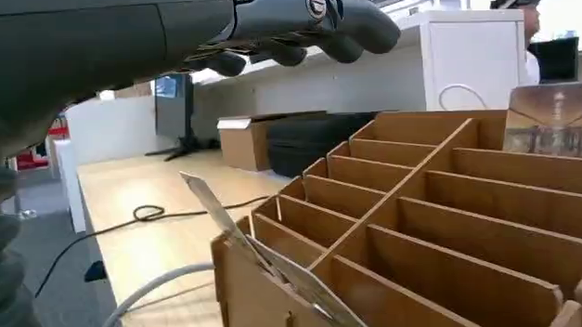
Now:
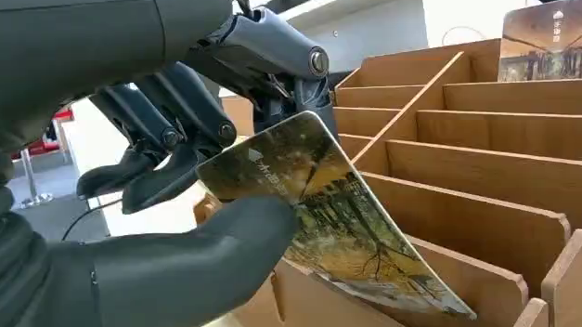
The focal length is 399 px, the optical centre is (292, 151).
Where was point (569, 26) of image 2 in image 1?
[569, 108]
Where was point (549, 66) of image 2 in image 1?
[549, 141]
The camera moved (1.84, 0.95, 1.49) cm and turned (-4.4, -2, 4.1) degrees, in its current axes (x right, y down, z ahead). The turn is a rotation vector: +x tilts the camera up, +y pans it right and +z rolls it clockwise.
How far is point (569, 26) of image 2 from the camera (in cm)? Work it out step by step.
Same point in image 1: (569, 108)
Lens distortion: small
With the camera's turn undone = (569, 108) rotated by (4.4, 2, -4.1) degrees = (589, 54)
Parallax in y = 54 - 26 = 28 px
Pixels from centre = 54 - 151 = -97 px
Depth = (focal length * move down - pixels from centre * move ahead) / parallax = (399 * 0.95 - (-97) * 1.49) / 28 = (379.05 - (-144.53)) / 28 = 523.58 / 28 = 18.7 cm
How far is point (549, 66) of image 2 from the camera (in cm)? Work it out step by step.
Same point in image 1: (549, 141)
Lens distortion: small
With the camera's turn undone = (549, 141) rotated by (4.4, 2, -4.1) degrees = (568, 90)
Parallax in y = 90 - 66 = 24 px
Pixels from centre = 90 - 151 = -61 px
Depth = (focal length * move down - pixels from centre * move ahead) / parallax = (399 * 0.95 - (-61) * 1.49) / 24 = (379.05 - (-90.89)) / 24 = 469.94 / 24 = 19.6 cm
